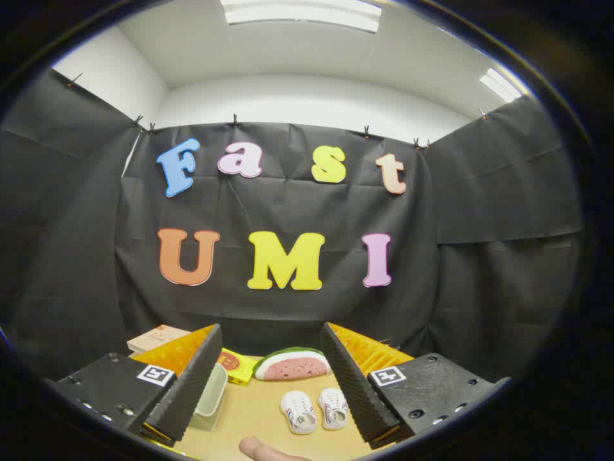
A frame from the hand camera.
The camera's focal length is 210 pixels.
**Pixel [178, 228] is how far from the camera, in metres?**
Depth: 0.836 metres.

**Give me the depth of pixel [292, 274]. (Unit: metres)**
It's 0.888 metres away.

**closer one? pixel [300, 305] / the watermelon slice toy**
the watermelon slice toy

**Any yellow packet in view? Reply YES or NO.**
YES

